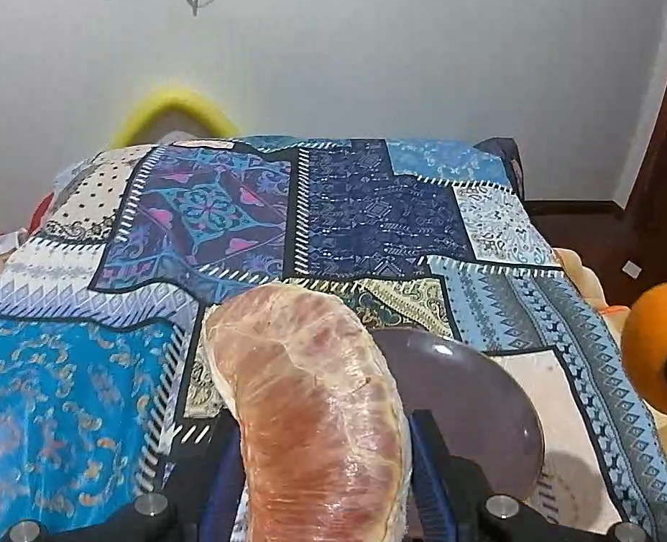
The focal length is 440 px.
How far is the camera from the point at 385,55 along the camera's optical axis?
1270 millimetres

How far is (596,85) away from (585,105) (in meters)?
0.107

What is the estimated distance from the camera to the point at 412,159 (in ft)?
2.003

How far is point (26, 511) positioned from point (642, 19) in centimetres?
234.5

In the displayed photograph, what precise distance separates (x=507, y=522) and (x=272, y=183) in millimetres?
521

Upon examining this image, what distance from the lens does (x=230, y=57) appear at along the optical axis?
1141mm

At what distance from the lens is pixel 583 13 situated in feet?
4.303

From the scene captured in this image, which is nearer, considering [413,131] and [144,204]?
[144,204]

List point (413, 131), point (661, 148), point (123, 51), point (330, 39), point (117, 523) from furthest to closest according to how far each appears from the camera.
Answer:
point (661, 148) → point (413, 131) → point (330, 39) → point (123, 51) → point (117, 523)

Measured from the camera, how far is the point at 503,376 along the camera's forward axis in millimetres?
341

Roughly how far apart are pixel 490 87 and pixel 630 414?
1389 millimetres

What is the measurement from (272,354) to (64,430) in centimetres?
23.3

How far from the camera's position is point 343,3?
1132 millimetres

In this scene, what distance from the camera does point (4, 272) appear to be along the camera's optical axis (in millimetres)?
358

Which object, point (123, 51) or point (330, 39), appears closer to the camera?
point (123, 51)

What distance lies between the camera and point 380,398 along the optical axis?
0.103m

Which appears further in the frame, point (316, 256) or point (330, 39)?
point (330, 39)

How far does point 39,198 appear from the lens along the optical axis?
116.9cm

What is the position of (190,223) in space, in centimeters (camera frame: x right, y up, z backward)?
(-15.2, 5.2, -45.5)

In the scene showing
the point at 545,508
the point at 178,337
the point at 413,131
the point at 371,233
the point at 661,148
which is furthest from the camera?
the point at 661,148

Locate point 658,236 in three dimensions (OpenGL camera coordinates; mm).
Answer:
(1567, 202, -1714)

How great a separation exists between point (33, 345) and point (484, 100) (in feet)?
5.116

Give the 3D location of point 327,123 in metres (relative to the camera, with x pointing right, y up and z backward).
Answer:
(-0.019, 0.472, -1.359)
